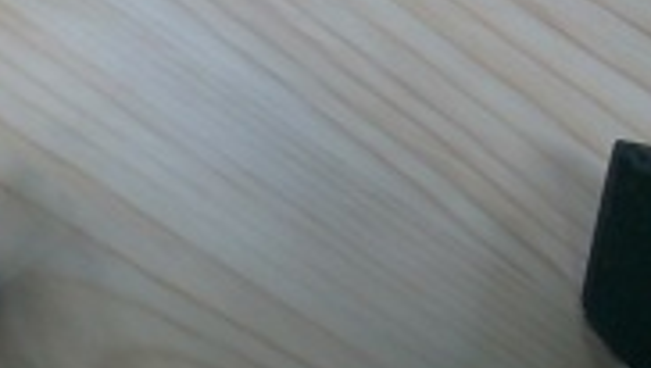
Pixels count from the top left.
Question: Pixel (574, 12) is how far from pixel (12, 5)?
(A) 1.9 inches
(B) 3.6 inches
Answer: (B) 3.6 inches

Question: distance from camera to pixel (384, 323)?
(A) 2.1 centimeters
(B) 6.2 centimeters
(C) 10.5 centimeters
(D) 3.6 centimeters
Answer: (C) 10.5 centimeters

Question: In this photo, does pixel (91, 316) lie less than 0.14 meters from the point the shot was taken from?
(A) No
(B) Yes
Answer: (B) Yes

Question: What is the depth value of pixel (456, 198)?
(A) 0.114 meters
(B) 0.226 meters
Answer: (A) 0.114 meters

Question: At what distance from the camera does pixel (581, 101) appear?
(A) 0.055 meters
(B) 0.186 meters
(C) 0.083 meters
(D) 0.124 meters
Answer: (D) 0.124 meters

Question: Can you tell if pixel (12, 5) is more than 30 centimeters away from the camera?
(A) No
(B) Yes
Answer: (A) No

